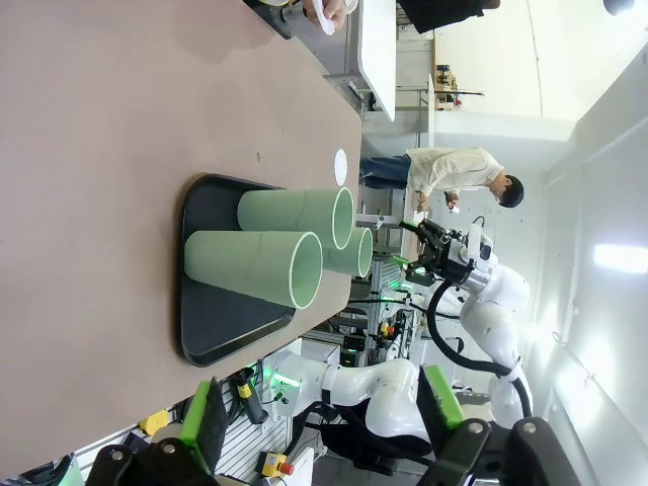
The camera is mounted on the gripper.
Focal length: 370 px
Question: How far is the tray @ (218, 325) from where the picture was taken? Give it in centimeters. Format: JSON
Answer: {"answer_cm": 52.1}

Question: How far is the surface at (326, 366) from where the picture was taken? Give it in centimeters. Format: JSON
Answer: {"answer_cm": 100.3}

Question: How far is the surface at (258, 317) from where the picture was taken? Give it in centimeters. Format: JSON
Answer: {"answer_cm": 63.0}

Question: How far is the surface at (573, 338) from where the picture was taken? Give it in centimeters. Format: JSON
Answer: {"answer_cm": 315.0}

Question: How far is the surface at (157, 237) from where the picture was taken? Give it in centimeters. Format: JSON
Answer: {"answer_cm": 39.6}

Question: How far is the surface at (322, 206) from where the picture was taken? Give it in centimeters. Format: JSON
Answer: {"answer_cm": 47.3}

